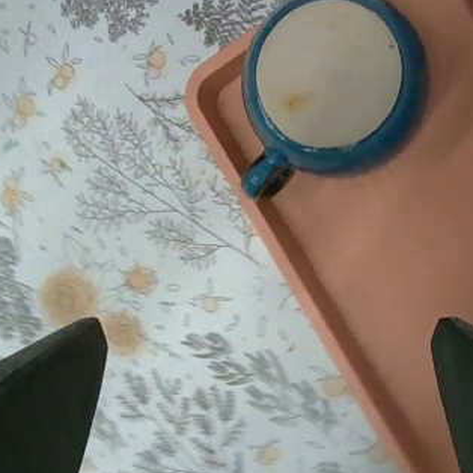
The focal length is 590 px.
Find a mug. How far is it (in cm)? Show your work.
Pixel: (336, 68)
Opposite edges: (243, 93), (427, 93)
Size in pixels = 427 − 243 = 184 px
Actual size ≈ 7.9 cm
Distance = focal length × actual size / size in pixels = 590 × 7.9 / 184 = 25.3 cm
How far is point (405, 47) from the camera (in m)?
0.24
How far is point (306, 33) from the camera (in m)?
0.25
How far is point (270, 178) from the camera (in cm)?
28.0
